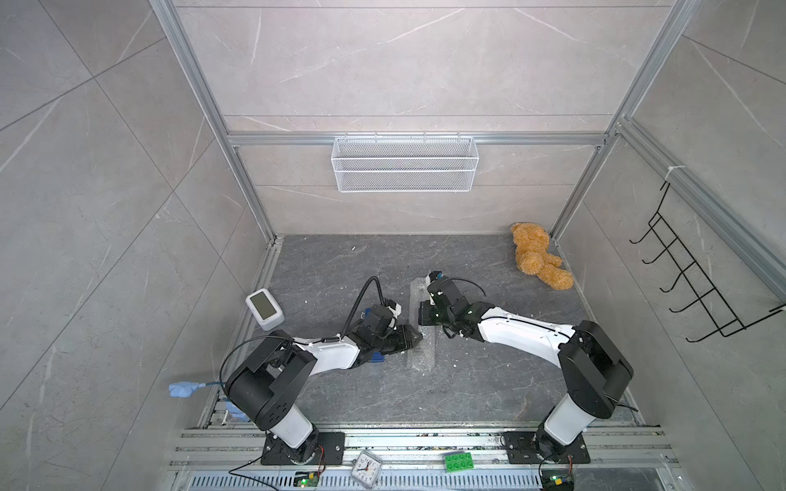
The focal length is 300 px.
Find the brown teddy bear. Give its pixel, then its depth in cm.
(531, 240), 110.3 cm
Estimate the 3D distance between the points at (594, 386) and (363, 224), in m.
0.969
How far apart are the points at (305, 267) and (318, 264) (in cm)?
4.9
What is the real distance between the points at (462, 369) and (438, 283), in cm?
32.8
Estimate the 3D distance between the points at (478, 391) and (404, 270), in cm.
48.2
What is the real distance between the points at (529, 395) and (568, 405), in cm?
31.7
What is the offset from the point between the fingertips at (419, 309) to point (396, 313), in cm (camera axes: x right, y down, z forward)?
-6.9, 0.6, -3.7
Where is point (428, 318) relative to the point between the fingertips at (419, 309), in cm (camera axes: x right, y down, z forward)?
1.7, 0.9, -10.0
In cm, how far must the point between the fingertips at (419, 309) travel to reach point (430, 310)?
11.0
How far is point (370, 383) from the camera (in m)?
0.857
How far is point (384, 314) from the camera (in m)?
0.724
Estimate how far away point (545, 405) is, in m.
0.824
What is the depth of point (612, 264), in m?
0.953
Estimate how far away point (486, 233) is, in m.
1.259
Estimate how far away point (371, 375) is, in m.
0.869
